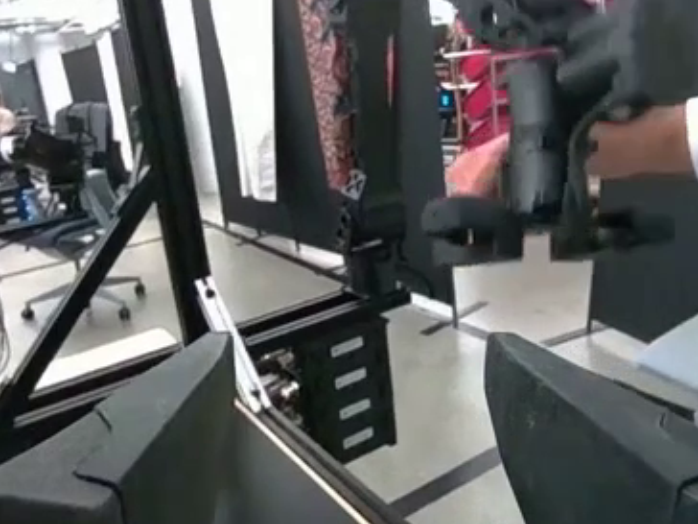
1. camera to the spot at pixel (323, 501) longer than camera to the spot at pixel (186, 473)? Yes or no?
Yes.
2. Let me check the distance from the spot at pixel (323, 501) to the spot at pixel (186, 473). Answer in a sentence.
I get 16.3 in.
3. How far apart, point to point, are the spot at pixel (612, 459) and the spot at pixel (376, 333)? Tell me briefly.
Looks like 28.5 in.
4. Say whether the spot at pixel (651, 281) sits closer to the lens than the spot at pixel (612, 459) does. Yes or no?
No.
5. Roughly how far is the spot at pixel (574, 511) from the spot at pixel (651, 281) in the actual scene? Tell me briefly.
94.5 in or so.
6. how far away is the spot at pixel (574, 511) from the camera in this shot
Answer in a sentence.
It's roughly 3.2 in from the lens.
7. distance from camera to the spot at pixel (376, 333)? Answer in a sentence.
The camera is 31.2 in from the spot at pixel (376, 333).
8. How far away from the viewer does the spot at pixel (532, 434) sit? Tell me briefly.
3.6 in or so.
